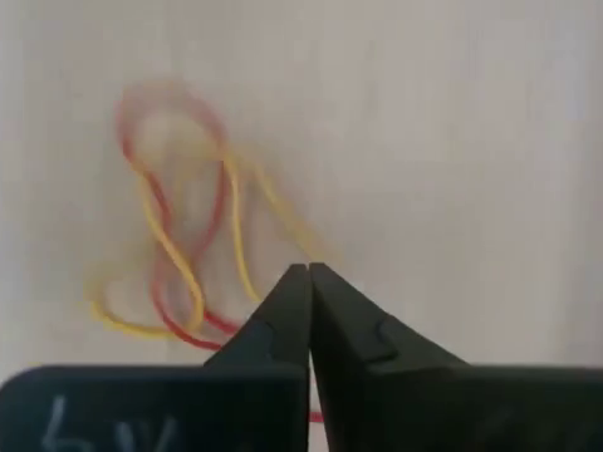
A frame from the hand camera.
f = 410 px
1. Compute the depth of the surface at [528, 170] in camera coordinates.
~14.1 cm
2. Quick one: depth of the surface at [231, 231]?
~13.4 cm
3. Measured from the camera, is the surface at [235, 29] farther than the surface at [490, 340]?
No
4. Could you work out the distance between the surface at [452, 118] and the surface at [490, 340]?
~7.8 cm
